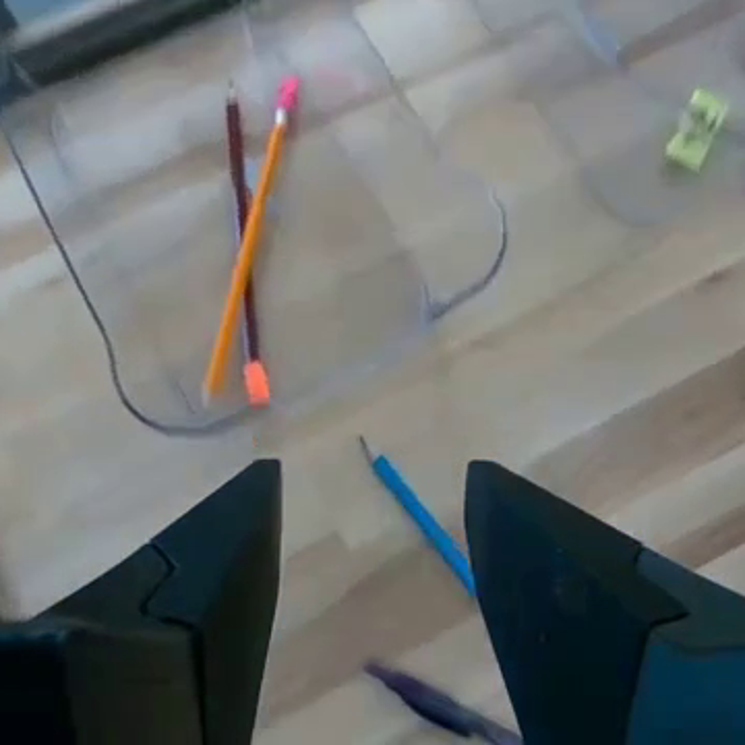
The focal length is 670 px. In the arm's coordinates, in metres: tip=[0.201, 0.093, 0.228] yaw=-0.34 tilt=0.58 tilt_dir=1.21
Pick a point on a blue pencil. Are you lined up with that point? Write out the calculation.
Blue pencil: at (421, 516)
Spot straight below the gripper: (341, 522)
Error right in the image: about 0.041 m
Error up in the image: about 0.003 m
Image right, in the arm's axes = (cos(yaw), sin(yaw)) = (cos(-0.34), sin(-0.34)) = (0.943, -0.333)
Image up, in the arm's axes = (-sin(yaw), cos(yaw)) = (0.333, 0.943)
Move = error right * image right + error up * image up = 0.041 * (0.943, -0.333) + 0.003 * (0.333, 0.943) = (0.040, -0.011) m
Target = tip + move = (0.201, 0.093) + (0.040, -0.011) = (0.241, 0.082) m
Length of the move = sqrt(0.040^2 + (-0.011)^2) = 0.041 m
Lined up (within 0.02 m)? 0.041 >= 0.02, so no
